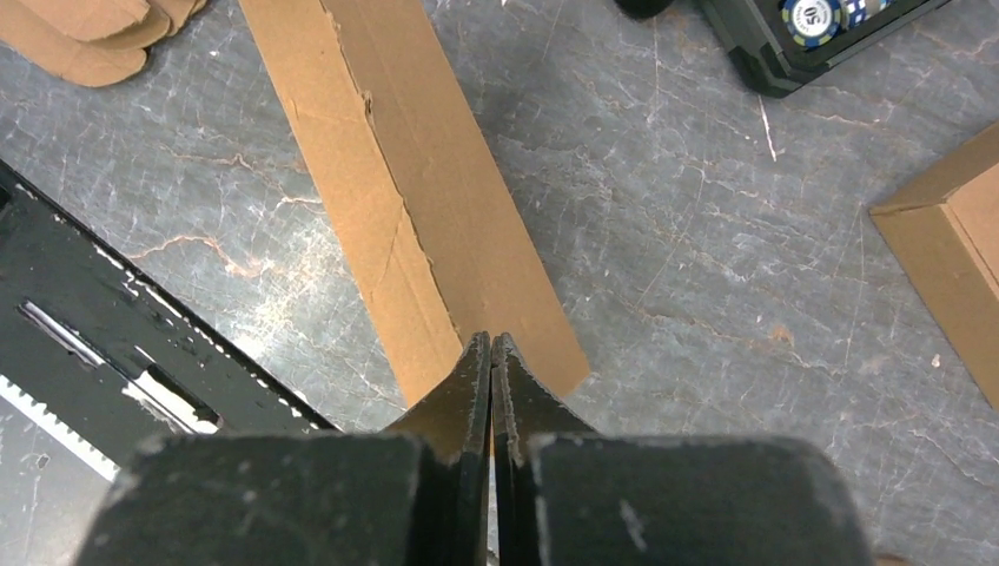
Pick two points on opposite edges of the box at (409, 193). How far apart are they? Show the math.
True span ~ 6.9 cm
Endpoints: (333, 226), (492, 159)
Span in the image = sqrt((492 - 333)**2 + (226 - 159)**2) = 173 px
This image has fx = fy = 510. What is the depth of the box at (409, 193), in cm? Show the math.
Depth = focal length * true span / span in the image = 510 * 6.9 / 173 = 20.3 cm
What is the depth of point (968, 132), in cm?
39.4
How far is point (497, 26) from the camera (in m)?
0.39
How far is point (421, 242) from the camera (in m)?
0.18
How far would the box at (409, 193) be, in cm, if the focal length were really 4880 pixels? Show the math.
Depth = focal length * true span / span in the image = 4880 * 6.9 / 173 = 194.6 cm
